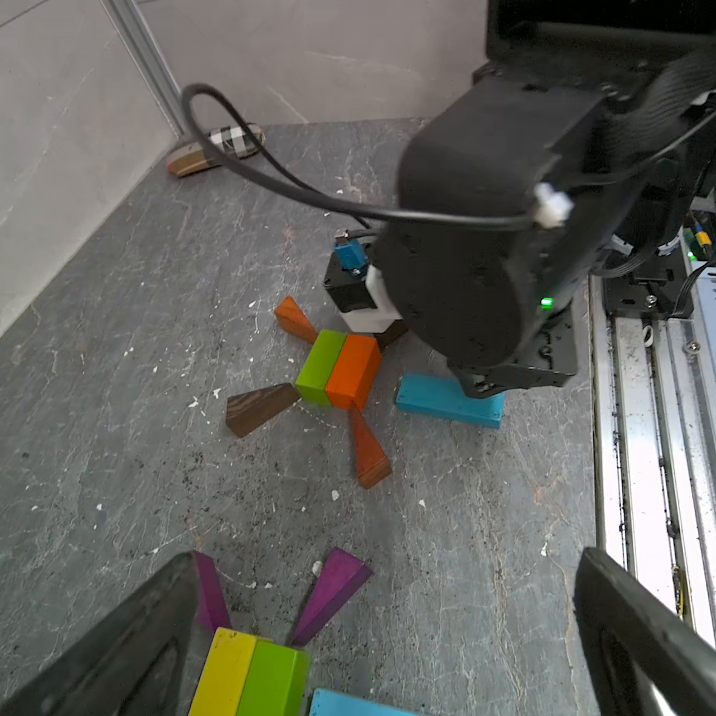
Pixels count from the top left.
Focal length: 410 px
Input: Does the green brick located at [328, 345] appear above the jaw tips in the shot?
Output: Yes
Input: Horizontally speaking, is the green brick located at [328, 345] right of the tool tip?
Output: No
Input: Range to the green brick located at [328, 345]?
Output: 38.5 cm
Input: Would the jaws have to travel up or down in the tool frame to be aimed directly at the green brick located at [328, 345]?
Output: Down
